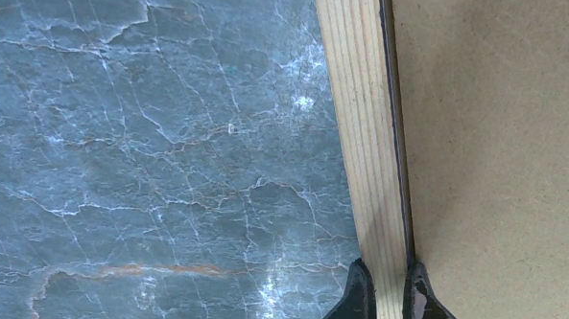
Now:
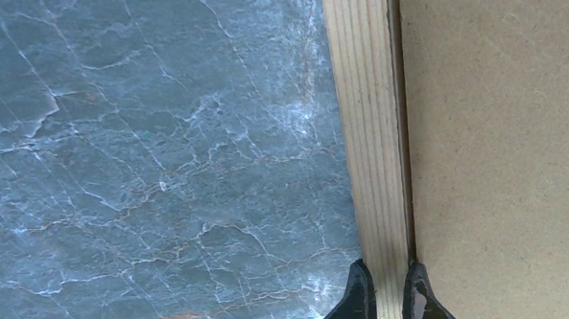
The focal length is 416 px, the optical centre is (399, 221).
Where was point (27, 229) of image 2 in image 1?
[63, 140]
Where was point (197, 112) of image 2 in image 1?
[296, 61]
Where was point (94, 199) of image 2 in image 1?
[150, 125]
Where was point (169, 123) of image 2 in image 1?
[262, 64]
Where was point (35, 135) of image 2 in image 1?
[111, 42]
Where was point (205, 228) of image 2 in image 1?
[260, 182]
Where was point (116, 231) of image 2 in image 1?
[162, 164]
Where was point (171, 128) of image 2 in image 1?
[262, 71]
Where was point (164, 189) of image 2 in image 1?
[231, 132]
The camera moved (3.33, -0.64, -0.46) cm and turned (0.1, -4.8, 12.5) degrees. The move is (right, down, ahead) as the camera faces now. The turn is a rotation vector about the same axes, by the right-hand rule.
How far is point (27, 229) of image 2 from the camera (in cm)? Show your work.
Same point in image 1: (63, 140)
Lens distortion: small
Corrected for the turn = (63, 140) rotated by (-0.1, 4.8, -12.5) degrees = (108, 212)
Parallax in x = 108 - 27 = 81 px
Pixels from centre = 108 - 399 = -291 px
Depth = (focal length · move right - pixels from centre · move ahead) / parallax = (416 · 3.33 - (-291) · (-0.46)) / 81 = (1385.28 - 133.86) / 81 = 1251.42 / 81 = 15.4 cm
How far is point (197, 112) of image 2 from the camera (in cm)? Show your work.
Same point in image 1: (296, 61)
Lens distortion: small
Corrected for the turn = (296, 61) rotated by (-0.1, 4.8, -12.5) degrees = (301, 87)
Parallax in x = 301 - 197 = 104 px
Pixels from centre = 301 - 399 = -98 px
Depth = (focal length · move right - pixels from centre · move ahead) / parallax = (416 · 3.33 - (-98) · (-0.46)) / 104 = (1385.28 - 45.08) / 104 = 1340.2 / 104 = 12.9 cm
